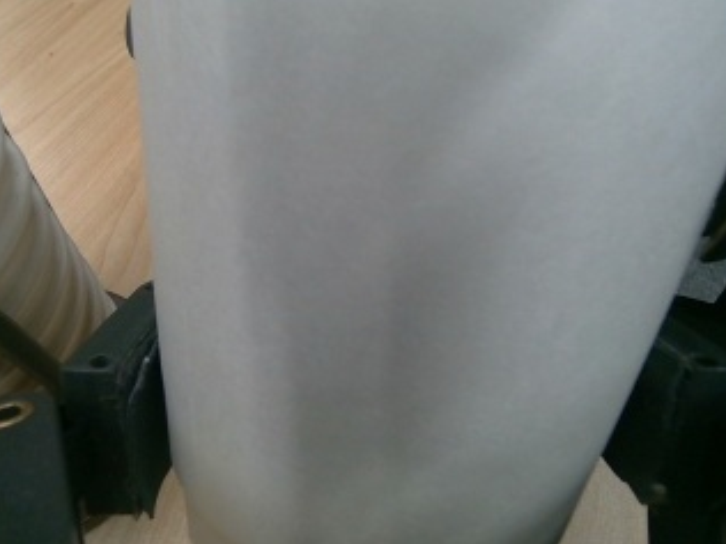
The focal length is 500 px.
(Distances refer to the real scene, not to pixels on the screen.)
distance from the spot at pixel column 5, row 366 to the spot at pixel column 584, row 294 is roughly 4.7 inches
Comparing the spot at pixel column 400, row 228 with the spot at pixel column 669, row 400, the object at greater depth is the spot at pixel column 669, row 400.
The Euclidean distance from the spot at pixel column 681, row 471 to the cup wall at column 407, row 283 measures 2.0 inches.
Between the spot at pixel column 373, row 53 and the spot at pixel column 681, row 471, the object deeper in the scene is the spot at pixel column 681, row 471.
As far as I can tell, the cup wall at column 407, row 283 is 2.1 inches from the camera.
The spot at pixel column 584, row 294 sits 2.2 inches from the camera.
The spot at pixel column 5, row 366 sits 4.2 inches from the camera.
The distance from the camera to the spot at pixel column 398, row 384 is 2.2 inches.
